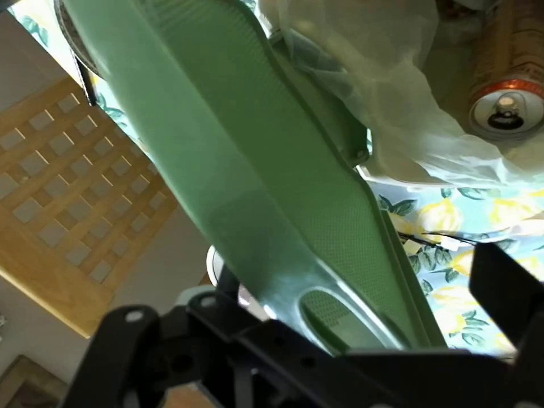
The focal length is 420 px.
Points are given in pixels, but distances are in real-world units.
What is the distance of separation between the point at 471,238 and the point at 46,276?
2.403 feet

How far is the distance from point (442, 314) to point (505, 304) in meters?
0.696

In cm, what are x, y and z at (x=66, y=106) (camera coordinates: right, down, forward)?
(-40.3, -19.2, 83.0)

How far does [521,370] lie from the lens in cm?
7.7

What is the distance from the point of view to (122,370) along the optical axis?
0.292 ft

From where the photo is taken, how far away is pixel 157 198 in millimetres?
978

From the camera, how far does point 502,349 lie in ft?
2.550

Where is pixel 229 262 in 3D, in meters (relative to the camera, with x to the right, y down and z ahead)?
(-0.014, 0.019, 0.139)

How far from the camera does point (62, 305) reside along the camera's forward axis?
772 millimetres

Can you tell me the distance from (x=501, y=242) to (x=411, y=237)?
0.425 ft

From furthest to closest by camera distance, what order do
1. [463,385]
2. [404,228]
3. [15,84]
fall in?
[15,84] → [404,228] → [463,385]

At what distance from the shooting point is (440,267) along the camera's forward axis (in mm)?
685

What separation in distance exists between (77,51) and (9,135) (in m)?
0.324

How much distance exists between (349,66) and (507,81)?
0.118 m

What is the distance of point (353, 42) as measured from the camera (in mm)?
277

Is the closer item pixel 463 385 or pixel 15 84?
pixel 463 385

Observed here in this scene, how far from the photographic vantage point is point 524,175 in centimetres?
29.2

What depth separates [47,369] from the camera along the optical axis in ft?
4.327

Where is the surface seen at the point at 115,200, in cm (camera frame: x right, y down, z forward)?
(-33.4, -0.8, 89.9)

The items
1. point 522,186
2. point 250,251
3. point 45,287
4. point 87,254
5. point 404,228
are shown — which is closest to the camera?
point 250,251

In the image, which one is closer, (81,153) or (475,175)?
(475,175)

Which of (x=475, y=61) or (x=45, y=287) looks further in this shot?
(x=45, y=287)

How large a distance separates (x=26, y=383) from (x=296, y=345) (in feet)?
4.866
